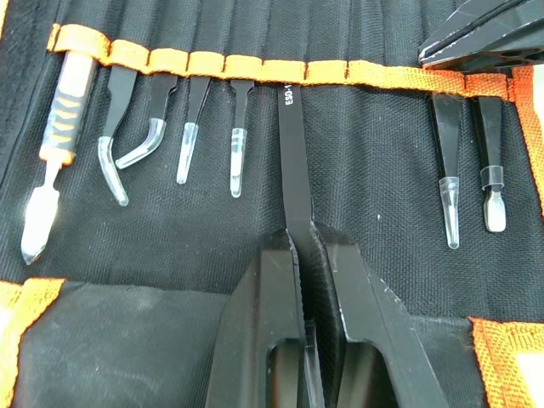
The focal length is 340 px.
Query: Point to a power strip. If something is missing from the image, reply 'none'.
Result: none
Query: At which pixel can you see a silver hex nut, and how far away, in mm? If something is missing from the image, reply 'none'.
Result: none
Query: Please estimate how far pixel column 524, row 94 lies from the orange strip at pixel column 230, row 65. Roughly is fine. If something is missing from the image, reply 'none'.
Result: 113 millimeters
